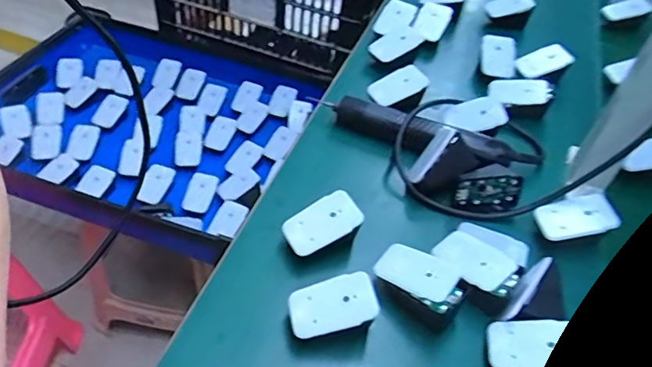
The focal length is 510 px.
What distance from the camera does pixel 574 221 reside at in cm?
49.9

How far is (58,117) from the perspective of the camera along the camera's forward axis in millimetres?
951

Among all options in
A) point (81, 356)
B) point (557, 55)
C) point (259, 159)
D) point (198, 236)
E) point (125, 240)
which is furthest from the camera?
point (125, 240)

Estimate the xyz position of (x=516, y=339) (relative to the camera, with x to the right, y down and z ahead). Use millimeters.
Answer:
(153, 125, 413)

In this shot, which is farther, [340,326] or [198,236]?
[198,236]

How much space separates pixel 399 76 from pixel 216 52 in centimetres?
57.0

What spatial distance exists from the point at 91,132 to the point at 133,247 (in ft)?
1.462

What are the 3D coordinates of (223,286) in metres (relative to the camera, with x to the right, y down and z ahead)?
(-0.092, 0.093, 0.465)

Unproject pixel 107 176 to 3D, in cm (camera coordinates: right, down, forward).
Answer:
(-36.0, -1.1, 84.8)

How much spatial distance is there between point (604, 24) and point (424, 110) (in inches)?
17.50

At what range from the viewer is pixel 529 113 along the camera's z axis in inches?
25.20

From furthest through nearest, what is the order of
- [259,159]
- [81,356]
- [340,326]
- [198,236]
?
[81,356], [259,159], [198,236], [340,326]

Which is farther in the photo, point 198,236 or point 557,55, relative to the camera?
point 198,236

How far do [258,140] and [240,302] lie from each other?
53.2cm

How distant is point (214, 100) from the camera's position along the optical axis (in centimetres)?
101.4

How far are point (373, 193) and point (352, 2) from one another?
463 millimetres

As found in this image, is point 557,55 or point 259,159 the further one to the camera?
point 259,159

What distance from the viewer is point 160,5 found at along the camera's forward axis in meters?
1.077

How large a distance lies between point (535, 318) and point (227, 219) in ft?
1.680

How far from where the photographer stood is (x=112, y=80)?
101.3 cm

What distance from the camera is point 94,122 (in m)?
0.944

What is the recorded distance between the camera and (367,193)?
556mm

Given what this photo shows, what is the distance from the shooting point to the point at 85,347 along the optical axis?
114.7 cm
